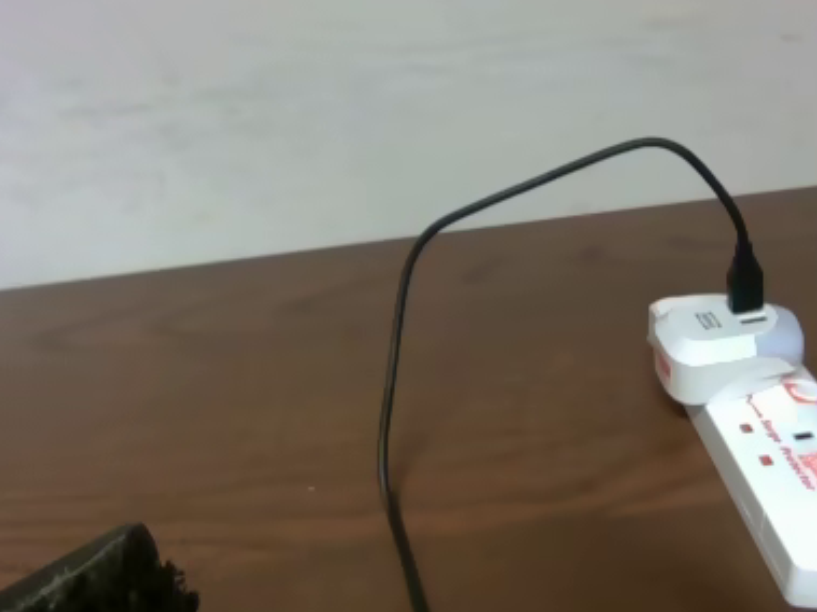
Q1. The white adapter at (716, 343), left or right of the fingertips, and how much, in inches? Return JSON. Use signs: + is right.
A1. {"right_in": 4.1}

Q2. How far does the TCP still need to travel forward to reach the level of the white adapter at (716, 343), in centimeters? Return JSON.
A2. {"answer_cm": 23.2}

